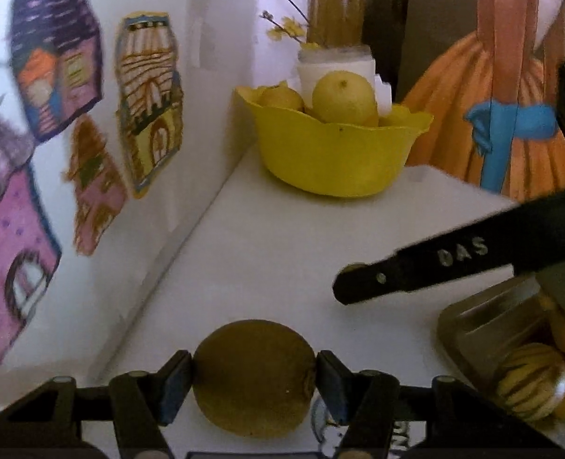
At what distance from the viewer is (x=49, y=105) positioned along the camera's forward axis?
0.336 feet

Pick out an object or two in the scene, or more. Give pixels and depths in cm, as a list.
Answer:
- table (297, 249): 29.2 cm

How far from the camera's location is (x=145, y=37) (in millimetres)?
163

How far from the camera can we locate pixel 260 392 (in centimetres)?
13.1

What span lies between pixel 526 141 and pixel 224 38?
27.76 inches

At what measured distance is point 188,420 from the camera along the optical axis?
0.501 feet

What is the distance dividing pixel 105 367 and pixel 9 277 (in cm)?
10.1

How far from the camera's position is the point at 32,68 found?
3.49 inches

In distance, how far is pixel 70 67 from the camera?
110mm

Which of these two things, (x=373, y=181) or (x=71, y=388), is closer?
(x=71, y=388)

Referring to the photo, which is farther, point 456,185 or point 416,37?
point 416,37

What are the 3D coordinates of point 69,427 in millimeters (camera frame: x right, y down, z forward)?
(-49, 45, 59)

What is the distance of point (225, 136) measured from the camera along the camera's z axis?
35.4 cm

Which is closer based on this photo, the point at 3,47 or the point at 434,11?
the point at 3,47

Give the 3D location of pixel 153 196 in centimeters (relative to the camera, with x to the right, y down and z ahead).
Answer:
(-7.8, -2.1, 20.3)

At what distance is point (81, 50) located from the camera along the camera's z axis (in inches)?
4.46

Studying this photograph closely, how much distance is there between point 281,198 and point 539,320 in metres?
0.280

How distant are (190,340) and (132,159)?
11.1 centimetres
